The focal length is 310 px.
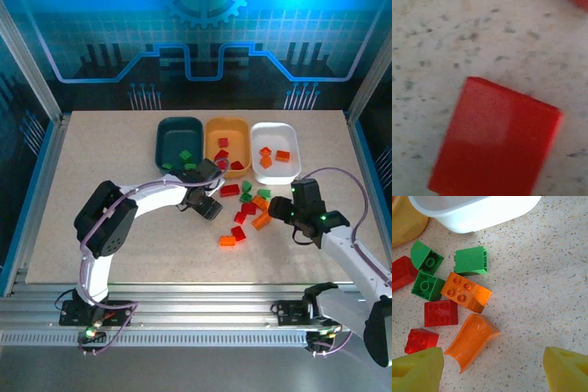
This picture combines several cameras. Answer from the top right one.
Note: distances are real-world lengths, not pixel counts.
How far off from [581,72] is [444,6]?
0.052 meters

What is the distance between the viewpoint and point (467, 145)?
0.096 m

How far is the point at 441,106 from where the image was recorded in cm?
11.2

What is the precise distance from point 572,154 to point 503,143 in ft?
0.091

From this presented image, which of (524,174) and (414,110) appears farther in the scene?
(414,110)

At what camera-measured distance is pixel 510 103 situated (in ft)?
0.304

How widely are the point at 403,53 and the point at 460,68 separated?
0.021 m

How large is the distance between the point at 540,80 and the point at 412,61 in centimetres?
4.6

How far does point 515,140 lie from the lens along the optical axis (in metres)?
0.093

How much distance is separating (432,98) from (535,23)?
1.76 inches

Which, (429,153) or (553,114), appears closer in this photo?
(553,114)

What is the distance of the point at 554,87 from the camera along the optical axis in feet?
0.346

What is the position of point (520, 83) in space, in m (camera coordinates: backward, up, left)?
(-0.107, 0.005, -0.011)

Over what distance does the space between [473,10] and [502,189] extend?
60mm

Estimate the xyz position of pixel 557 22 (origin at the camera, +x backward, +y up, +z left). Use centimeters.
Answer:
(-10.4, 2.5, -2.3)

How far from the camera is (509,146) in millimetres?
94

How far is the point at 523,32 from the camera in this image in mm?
106

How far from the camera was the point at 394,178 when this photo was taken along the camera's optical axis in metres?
0.117

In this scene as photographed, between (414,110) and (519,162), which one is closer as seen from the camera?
(519,162)

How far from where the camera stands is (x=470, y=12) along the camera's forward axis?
0.109m

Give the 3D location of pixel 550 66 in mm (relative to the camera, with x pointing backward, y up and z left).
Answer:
(-105, 11, -21)
